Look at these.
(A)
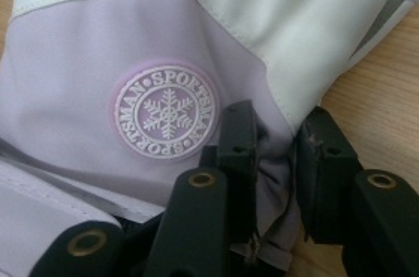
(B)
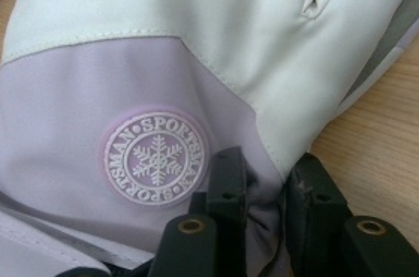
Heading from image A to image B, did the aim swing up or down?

up

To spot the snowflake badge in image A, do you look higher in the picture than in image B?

yes

